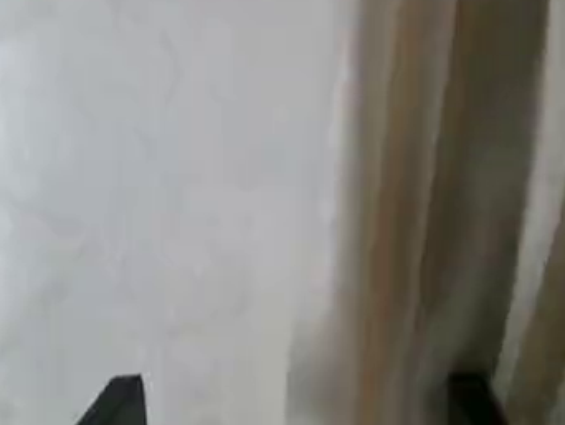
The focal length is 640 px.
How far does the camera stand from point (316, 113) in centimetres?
16.8

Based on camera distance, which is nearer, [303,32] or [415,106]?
[415,106]

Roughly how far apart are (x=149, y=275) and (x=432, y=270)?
0.421 ft

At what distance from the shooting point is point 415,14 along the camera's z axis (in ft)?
0.449

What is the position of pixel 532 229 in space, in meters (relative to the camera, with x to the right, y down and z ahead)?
(0.051, 0.003, 0.128)

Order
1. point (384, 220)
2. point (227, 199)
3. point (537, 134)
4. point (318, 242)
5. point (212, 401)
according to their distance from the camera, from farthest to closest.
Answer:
point (212, 401) → point (227, 199) → point (318, 242) → point (384, 220) → point (537, 134)

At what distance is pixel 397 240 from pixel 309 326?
4.2cm

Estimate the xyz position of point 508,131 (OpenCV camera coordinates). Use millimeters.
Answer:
(47, -17, 128)

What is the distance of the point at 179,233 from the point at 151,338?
4.8 cm

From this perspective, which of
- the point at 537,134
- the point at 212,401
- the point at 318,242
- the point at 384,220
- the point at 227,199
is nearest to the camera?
the point at 537,134

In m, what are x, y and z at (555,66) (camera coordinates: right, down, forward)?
(0.053, -0.028, 0.118)

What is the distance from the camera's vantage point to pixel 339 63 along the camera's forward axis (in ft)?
0.517

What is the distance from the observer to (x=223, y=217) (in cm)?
20.5

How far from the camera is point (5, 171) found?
32.6 cm

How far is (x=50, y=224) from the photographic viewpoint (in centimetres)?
29.9

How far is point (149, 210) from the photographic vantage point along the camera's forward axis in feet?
0.777

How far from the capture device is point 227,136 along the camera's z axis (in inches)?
7.77

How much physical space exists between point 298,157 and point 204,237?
0.055 meters

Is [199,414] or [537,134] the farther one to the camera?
[199,414]

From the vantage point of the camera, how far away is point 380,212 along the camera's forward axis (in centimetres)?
15.1

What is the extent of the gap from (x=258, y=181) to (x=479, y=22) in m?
0.084

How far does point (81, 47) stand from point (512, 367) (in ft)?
0.658
